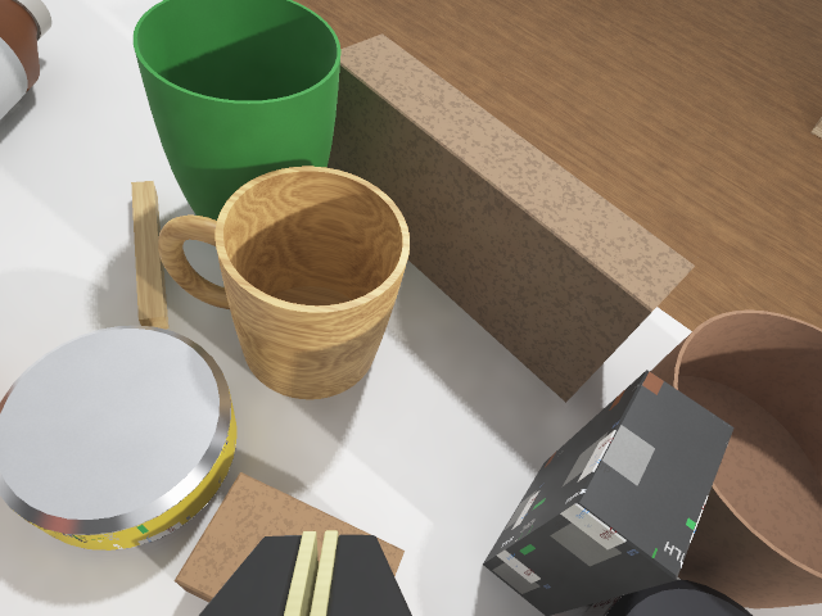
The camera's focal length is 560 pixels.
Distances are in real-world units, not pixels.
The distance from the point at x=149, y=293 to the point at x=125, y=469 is 3.9 inches.
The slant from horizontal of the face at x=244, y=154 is 89 degrees.
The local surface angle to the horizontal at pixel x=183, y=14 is 90 degrees.
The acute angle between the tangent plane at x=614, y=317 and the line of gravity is 0 degrees.
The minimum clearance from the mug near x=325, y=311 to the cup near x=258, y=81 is 0.3 inches.
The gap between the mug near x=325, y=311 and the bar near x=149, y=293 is 0.6 inches.
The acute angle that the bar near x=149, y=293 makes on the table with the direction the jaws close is 74 degrees.
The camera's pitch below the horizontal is 55 degrees.
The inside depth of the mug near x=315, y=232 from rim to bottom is 3.1 inches.
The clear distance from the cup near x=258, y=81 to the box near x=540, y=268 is 0.3 inches.
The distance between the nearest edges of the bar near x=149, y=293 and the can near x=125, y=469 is 0.6 inches.
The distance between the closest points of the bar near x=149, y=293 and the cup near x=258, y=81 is 0.8 inches.
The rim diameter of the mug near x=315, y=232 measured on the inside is 2.7 inches.
